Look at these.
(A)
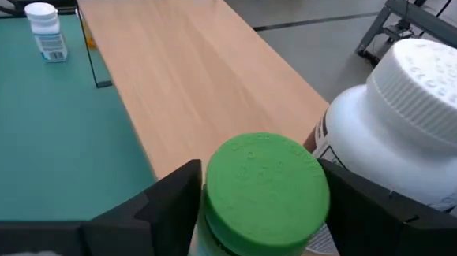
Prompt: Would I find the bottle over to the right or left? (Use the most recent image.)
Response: left

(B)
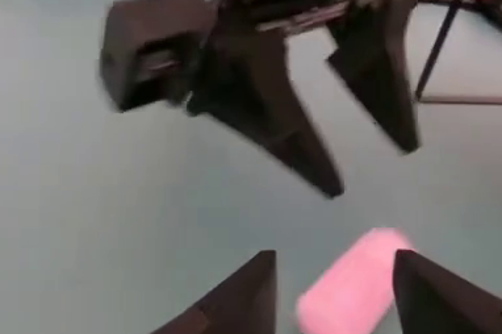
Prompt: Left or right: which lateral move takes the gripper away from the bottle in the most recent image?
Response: left

